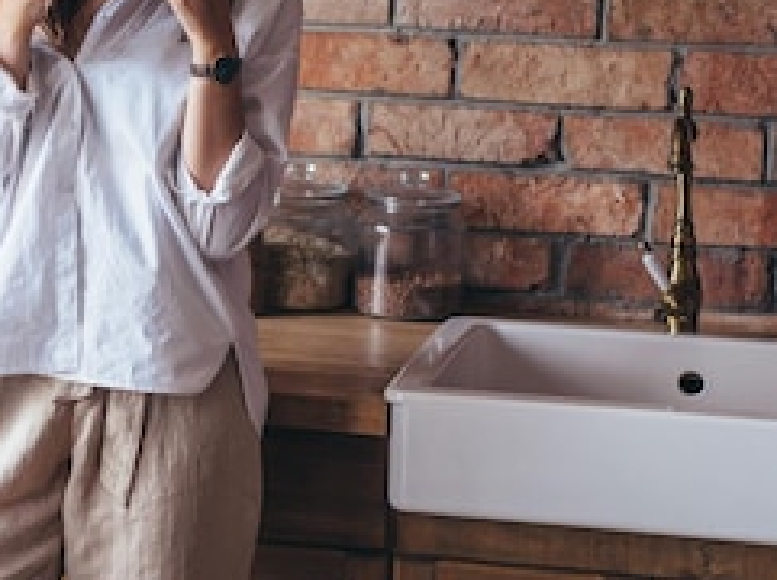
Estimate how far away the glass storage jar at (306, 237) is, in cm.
348.6
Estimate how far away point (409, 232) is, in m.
3.473
